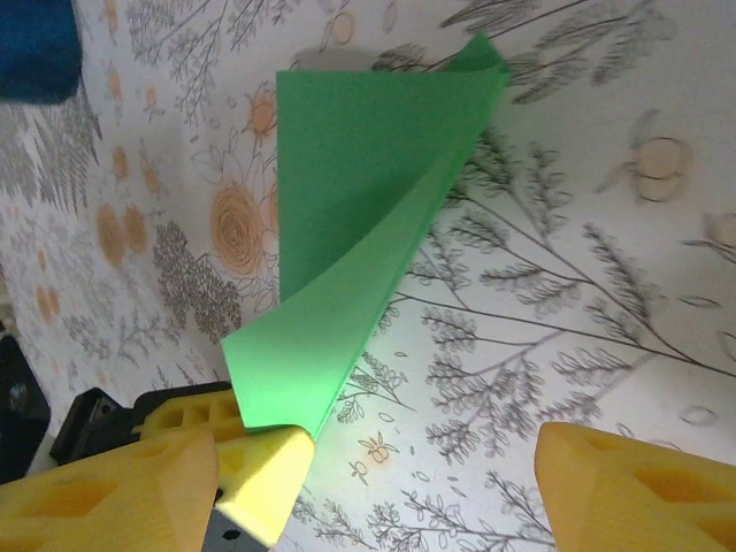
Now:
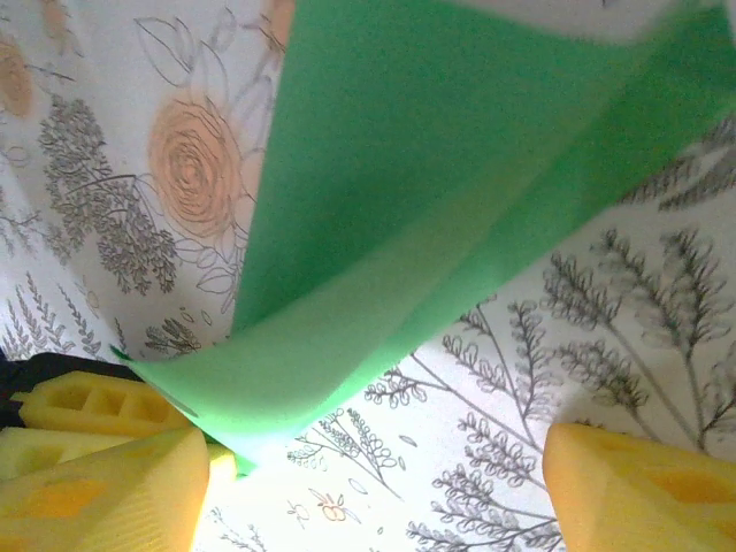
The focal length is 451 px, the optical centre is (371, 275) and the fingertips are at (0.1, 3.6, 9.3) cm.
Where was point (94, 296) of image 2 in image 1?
[198, 358]
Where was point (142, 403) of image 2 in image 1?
[224, 407]
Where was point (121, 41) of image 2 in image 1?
[186, 174]
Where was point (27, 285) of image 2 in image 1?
[158, 376]
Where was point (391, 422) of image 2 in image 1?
[387, 346]
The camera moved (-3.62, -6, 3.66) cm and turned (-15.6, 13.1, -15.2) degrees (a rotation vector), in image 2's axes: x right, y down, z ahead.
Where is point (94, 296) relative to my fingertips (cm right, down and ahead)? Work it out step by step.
In image 1: (198, 358)
Lens distortion: small
With the camera's turn undone = (198, 358) rotated by (15.6, -13.1, 15.2) degrees = (65, 168)
Disparity in y = 168 - 296 = -128 px
Pixels from centre = 168 - 275 = -107 px
Depth = (focal length · move down - pixels from centre · move ahead) / disparity = (451 · (-6) - (-107) · 3.66) / (-128) = (-2706 - (-391.62)) / (-128) = -2314.38 / (-128) = 18.1 cm
Right of the camera = (x - centre x) · depth / focal length = (94 - 371) · 18.1 / 451 = -11.1 cm
Down from the camera = (y - centre y) · depth / focal length = (296 - 275) · 18.1 / 451 = 0.8 cm
Offset = (right, down, depth) - fingertips = (-11.1, 0.8, 18.1) - (0.1, 3.6, 9.3) = (-11.2, -2.8, 8.8) cm
Between the fingers? no
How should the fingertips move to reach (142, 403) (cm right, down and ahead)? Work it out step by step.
In image 1: (224, 407)
Lens distortion: small
With the camera's turn undone = (224, 407) rotated by (15.6, -13.1, 15.2) degrees = (89, 229)
Disparity in y = 229 - 403 = -174 px
Pixels from centre = 229 - 275 = -46 px
Depth = (focal length · move down - pixels from centre · move ahead) / disparity = (451 · (-6) - (-46) · 3.66) / (-174) = (-2706 - (-168.36)) / (-174) = -2537.64 / (-174) = 14.6 cm
Right of the camera = (x - centre x) · depth / focal length = (142 - 371) · 14.6 / 451 = -7.4 cm
Down from the camera = (y - centre y) · depth / focal length = (403 - 275) · 14.6 / 451 = 4.1 cm
Offset = (right, down, depth) - fingertips = (-7.4, 4.1, 14.6) - (0.1, 3.6, 9.3) = (-7.5, 0.5, 5.3) cm
Between the fingers? no
